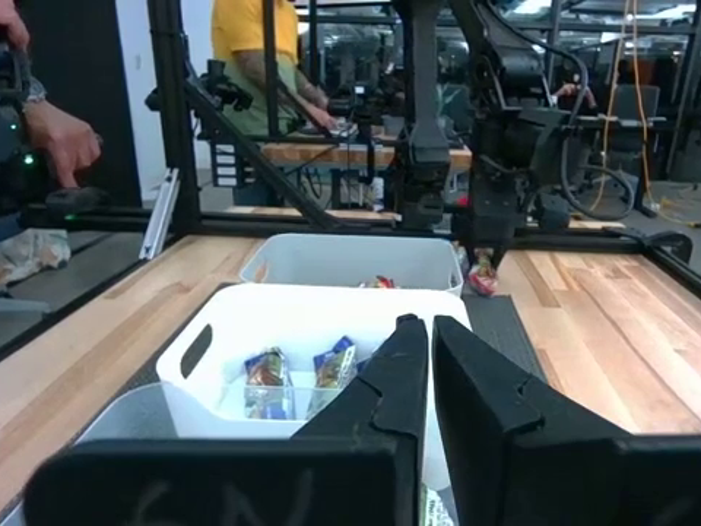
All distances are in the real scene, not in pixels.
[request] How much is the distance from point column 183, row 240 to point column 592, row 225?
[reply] About 26.8 in apart.
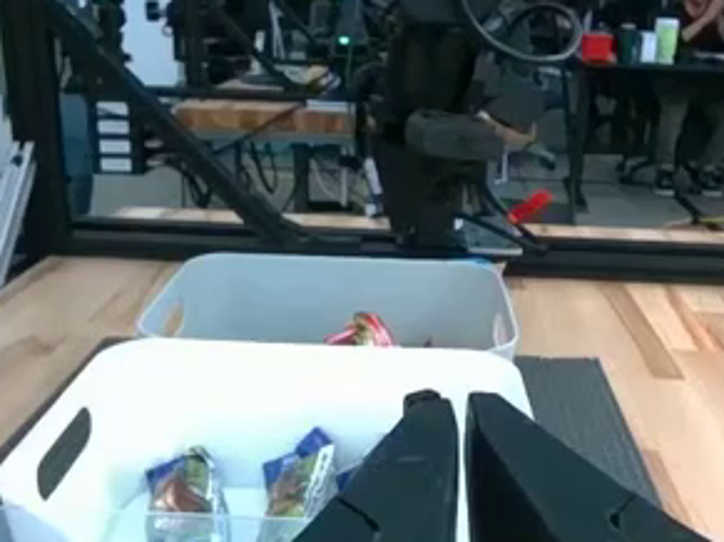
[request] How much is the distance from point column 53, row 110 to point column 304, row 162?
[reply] About 34.8 in apart.
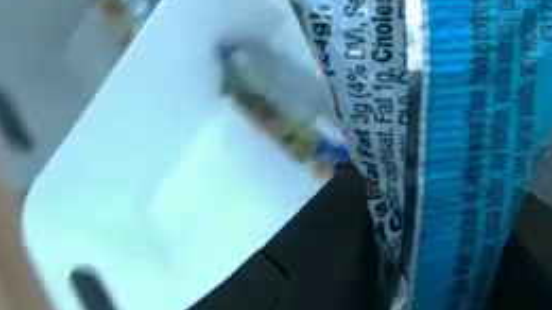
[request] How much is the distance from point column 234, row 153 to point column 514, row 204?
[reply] About 13.1 in apart.
